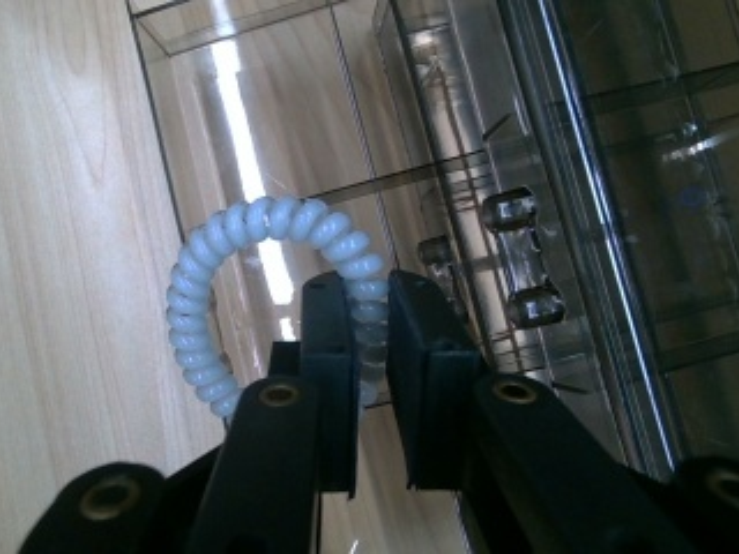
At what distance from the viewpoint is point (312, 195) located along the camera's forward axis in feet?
0.697

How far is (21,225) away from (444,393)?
19.9 centimetres

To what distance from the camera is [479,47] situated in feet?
0.460

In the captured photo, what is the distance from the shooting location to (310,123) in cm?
21.5

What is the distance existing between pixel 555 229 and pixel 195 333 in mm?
87

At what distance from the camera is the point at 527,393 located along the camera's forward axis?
73 millimetres

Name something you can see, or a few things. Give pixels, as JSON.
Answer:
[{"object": "pale blue spiral coil ring", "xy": [199, 268]}]

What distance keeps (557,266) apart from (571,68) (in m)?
0.044

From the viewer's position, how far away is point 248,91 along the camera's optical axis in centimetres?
21.2

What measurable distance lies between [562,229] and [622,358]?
0.102 ft

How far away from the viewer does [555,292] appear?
5.02 inches

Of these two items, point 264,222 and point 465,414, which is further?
point 264,222

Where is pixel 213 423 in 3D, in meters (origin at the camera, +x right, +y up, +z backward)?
(-0.064, -0.060, -0.200)

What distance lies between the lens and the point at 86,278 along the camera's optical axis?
198 millimetres

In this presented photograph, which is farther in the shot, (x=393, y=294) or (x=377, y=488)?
(x=377, y=488)

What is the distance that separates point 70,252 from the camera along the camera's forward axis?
7.77 inches

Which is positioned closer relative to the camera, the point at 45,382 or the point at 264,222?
the point at 264,222

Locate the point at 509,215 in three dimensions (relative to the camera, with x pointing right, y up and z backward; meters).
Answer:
(0.034, 0.015, -0.128)
